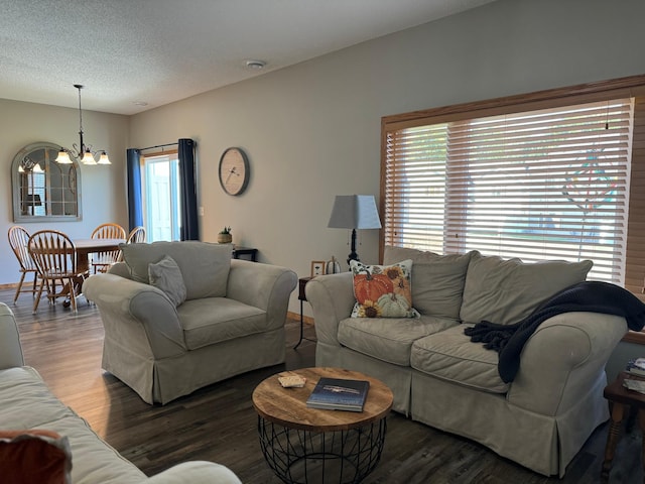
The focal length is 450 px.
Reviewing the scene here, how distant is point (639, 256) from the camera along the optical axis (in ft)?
8.36

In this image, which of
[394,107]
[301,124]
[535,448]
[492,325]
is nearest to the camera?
[535,448]

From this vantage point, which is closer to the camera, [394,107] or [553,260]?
[553,260]

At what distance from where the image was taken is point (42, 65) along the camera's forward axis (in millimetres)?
4488

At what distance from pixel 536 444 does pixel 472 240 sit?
159 centimetres

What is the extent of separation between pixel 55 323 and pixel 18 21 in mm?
2769

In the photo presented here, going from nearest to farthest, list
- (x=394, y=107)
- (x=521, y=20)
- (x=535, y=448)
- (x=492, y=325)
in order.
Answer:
1. (x=535, y=448)
2. (x=492, y=325)
3. (x=521, y=20)
4. (x=394, y=107)

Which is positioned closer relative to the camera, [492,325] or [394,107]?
[492,325]

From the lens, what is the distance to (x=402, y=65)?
142 inches

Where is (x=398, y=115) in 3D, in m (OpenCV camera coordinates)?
(0.62, -1.03, 3.63)

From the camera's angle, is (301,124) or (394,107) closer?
(394,107)

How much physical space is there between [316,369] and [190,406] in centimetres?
101

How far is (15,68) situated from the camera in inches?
182

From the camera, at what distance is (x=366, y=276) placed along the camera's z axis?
294cm

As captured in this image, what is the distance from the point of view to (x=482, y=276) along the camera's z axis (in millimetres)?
2752

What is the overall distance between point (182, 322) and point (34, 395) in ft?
3.90

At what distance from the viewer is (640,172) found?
2520 millimetres

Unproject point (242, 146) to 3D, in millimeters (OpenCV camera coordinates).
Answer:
(-934, -1110, 5191)

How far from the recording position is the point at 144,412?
8.63ft

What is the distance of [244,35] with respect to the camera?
12.1 feet

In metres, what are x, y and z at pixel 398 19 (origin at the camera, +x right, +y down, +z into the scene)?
(0.58, -1.68, 3.37)

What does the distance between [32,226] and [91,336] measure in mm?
3233

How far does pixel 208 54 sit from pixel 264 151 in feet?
3.74
